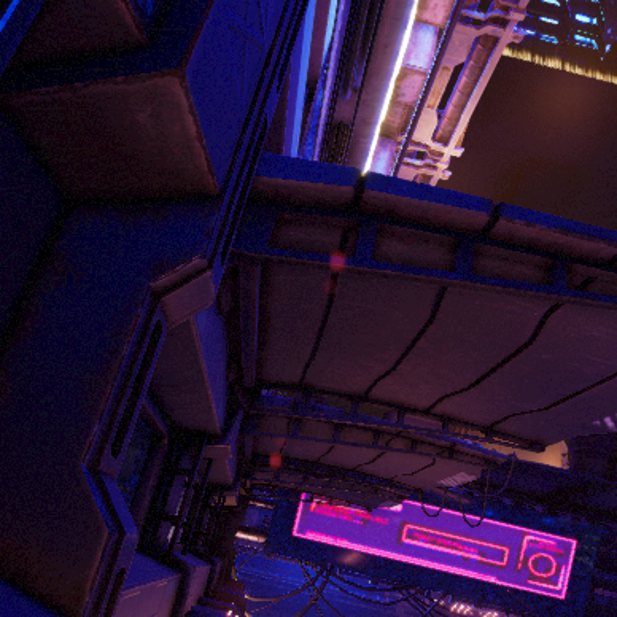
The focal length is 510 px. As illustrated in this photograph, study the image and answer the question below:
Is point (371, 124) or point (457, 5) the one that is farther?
point (371, 124)

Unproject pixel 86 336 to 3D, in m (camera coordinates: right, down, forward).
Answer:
(-0.76, 0.10, 1.72)

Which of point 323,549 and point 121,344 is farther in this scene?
point 323,549

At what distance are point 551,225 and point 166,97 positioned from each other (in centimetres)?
253

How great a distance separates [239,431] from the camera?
24.8 ft

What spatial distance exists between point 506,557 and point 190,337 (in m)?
22.4

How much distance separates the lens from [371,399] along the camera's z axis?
6608 millimetres

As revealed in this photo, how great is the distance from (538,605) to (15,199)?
1003 inches

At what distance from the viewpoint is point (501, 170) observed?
263 feet

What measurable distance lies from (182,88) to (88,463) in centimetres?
118

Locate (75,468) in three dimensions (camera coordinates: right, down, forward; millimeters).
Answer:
(-722, 500, 1513)

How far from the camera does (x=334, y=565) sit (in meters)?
20.5

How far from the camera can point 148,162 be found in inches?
72.6

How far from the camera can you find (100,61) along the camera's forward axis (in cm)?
161

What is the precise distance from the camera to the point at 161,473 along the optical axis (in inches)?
229

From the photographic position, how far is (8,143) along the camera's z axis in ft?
5.44

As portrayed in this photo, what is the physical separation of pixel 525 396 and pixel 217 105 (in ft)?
15.7

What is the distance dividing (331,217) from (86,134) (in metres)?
1.84

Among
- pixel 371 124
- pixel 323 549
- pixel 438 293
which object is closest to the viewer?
pixel 438 293

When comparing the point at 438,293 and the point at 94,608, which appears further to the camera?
the point at 438,293

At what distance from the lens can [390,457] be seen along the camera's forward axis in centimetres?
921

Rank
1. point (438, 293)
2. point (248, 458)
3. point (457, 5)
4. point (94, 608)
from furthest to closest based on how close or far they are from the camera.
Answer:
point (248, 458) > point (457, 5) > point (438, 293) > point (94, 608)

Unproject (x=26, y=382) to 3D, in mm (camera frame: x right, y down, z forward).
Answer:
(-926, 250, 1637)
